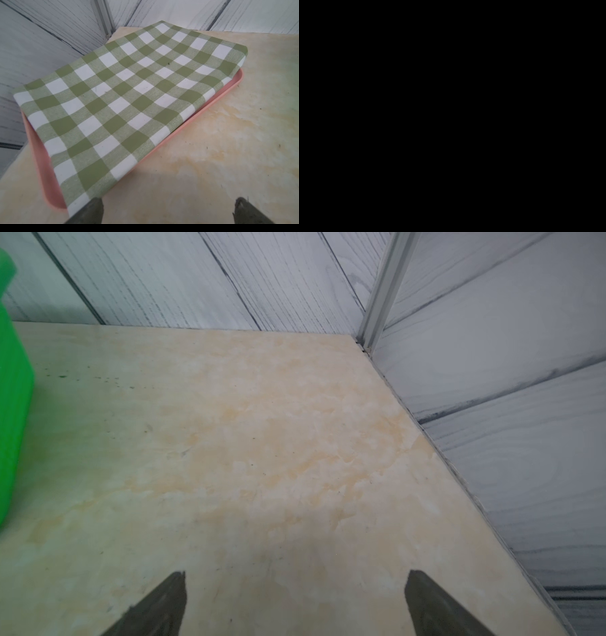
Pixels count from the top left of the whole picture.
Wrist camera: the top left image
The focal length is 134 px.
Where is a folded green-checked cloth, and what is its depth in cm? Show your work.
Pixel: (129, 98)
Opposite edges: (34, 156), (247, 49)
Size in the image = sqrt((247 - 34)**2 + (156 - 49)**2) = 238 px
Actual size ~ 31.6 cm
Depth = focal length * actual size / size in the image = 134 * 31.6 / 238 = 17.8 cm
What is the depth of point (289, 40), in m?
0.28
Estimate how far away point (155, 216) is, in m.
0.12
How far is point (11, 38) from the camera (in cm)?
20.1
